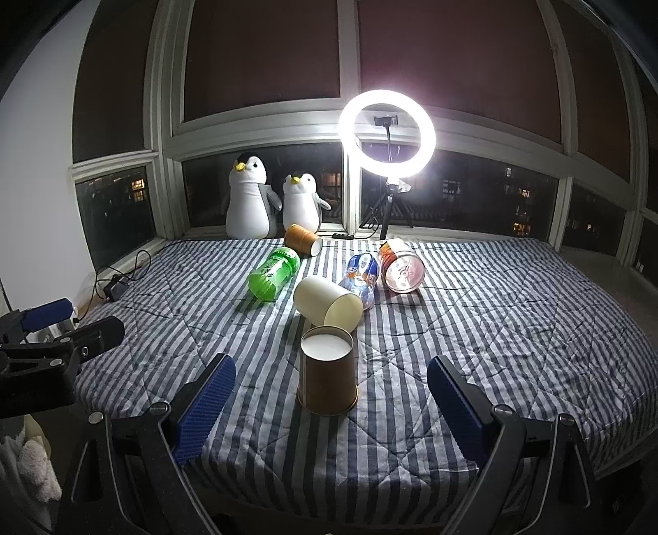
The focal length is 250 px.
Question: Not the length, the width: how wide is the brown paper cup near x=327, y=391?
a. 55 mm b. 26 mm c. 12 mm d. 117 mm
Answer: a.

Question: ok so the brown paper cup near x=327, y=391 and the striped bedspread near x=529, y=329, which one is further away from the camera in this shot
a. the brown paper cup b. the striped bedspread
Answer: b.

